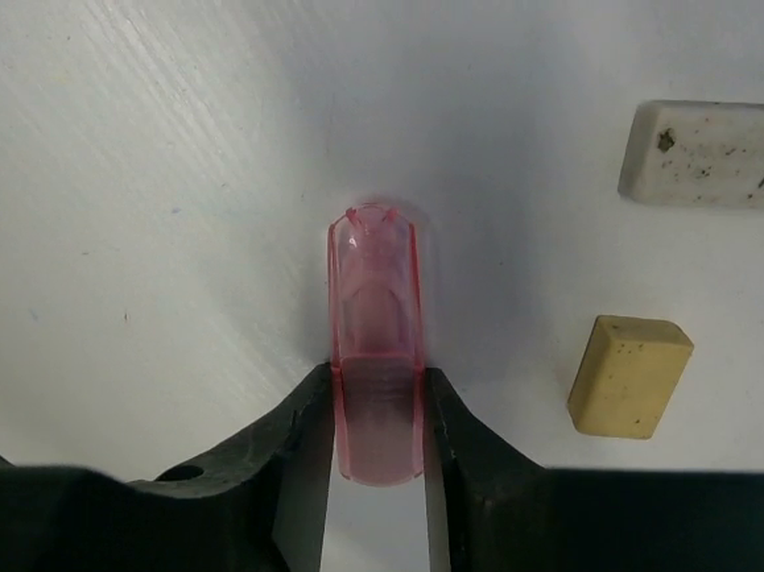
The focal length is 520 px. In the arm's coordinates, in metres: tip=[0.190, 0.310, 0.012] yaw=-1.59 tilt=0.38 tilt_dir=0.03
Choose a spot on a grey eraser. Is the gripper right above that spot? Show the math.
Grey eraser: pixel (718, 154)
Going straight down, the gripper lands at: (379, 378)
Offset right in the image: about 0.072 m
Offset up in the image: about 0.065 m
Image right, in the arm's axes = (cos(yaw), sin(yaw)) = (cos(-1.59), sin(-1.59)) = (-0.019, -1.000)
Image up, in the arm's axes = (-sin(yaw), cos(yaw)) = (1.000, -0.019)
Move = offset right * image right + offset up * image up = 0.072 * (-0.019, -1.000) + 0.065 * (1.000, -0.019) = (0.064, -0.073) m
Goal = tip + move = (0.190, 0.310) + (0.064, -0.073) = (0.254, 0.237) m
Distance to move = sqrt(0.064^2 + (-0.073)^2) = 0.097 m
Lined up (within 0.02 m)? 0.097 >= 0.02, so no
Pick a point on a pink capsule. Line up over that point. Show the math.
Pink capsule: pixel (376, 316)
Going straight down, the gripper lands at: (379, 378)
Offset right in the image: about 0.001 m
Offset up in the image: about 0.025 m
Image right, in the arm's axes = (cos(yaw), sin(yaw)) = (cos(-1.59), sin(-1.59)) = (-0.019, -1.000)
Image up, in the arm's axes = (-sin(yaw), cos(yaw)) = (1.000, -0.019)
Move = offset right * image right + offset up * image up = 0.001 * (-0.019, -1.000) + 0.025 * (1.000, -0.019) = (0.025, -0.001) m
Goal = tip + move = (0.190, 0.310) + (0.025, -0.001) = (0.215, 0.309) m
Distance to move = sqrt(0.025^2 + (-0.001)^2) = 0.025 m
Already lined up (within 0.02 m)? 0.025 >= 0.02, so no
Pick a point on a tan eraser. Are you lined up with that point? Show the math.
Tan eraser: pixel (630, 374)
Going straight down, the gripper lands at: (379, 378)
Offset right in the image: about 0.066 m
Offset up in the image: about 0.009 m
Image right, in the arm's axes = (cos(yaw), sin(yaw)) = (cos(-1.59), sin(-1.59)) = (-0.019, -1.000)
Image up, in the arm's axes = (-sin(yaw), cos(yaw)) = (1.000, -0.019)
Move = offset right * image right + offset up * image up = 0.066 * (-0.019, -1.000) + 0.009 * (1.000, -0.019) = (0.008, -0.066) m
Goal = tip + move = (0.190, 0.310) + (0.008, -0.066) = (0.198, 0.244) m
Distance to move = sqrt(0.008^2 + (-0.066)^2) = 0.066 m
Lined up (within 0.02 m)? 0.066 >= 0.02, so no
